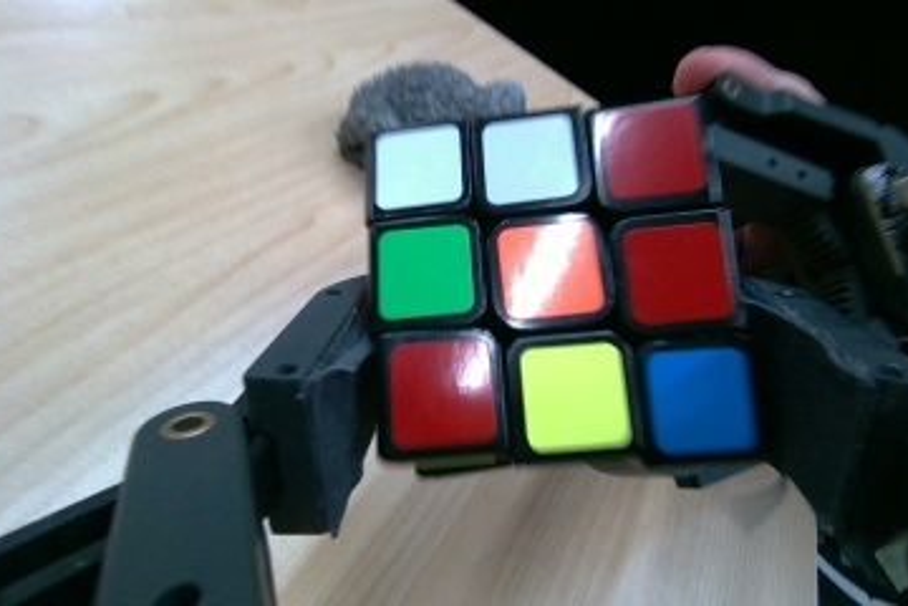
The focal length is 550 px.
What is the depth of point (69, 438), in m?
0.140
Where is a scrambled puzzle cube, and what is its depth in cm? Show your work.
Location: (558, 309)
Edge pixels: (373, 299), (738, 277)
Size in the image = sqrt((738 - 373)^2 + (299 - 277)^2) = 366 px
Physical size: about 5.5 cm
Depth = focal length * physical size / size in the image = 550 * 5.5 / 366 = 8.3 cm
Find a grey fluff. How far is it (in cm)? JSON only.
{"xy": [417, 94], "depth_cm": 26.6}
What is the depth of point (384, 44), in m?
0.377
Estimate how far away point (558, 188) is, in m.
0.084
